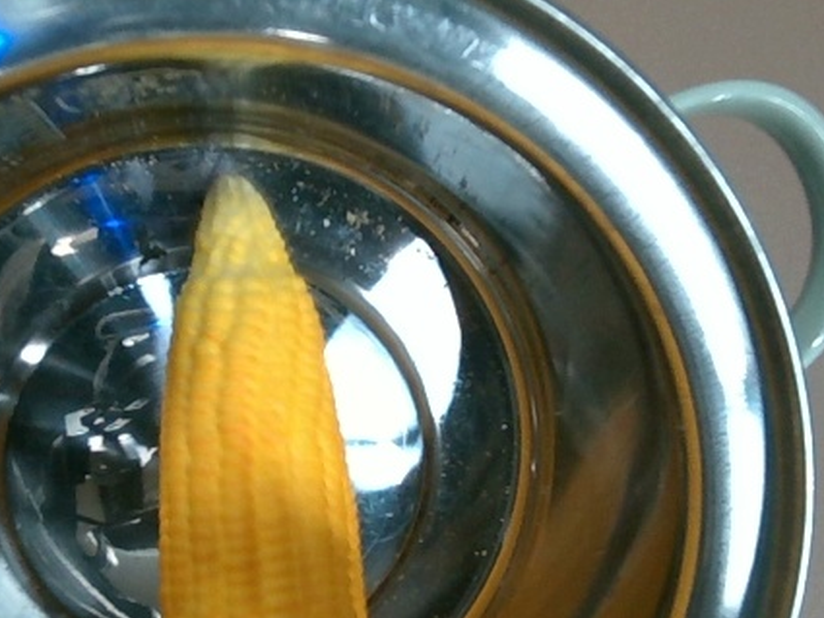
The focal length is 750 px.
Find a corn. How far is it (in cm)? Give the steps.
Position in the image: (262, 556)
Edge pixels: (159, 525), (357, 518)
Size in the image = sqrt((357 - 159)**2 + (525 - 518)**2) = 198 px
True size ~ 4.1 cm
Distance from the camera = focal length * true size / size in the image = 750 * 4.1 / 198 = 15.5 cm
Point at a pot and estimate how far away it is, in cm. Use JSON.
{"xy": [681, 324], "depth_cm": 14.9}
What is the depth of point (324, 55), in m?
0.127
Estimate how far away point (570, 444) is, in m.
0.201
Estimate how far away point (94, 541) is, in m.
0.217
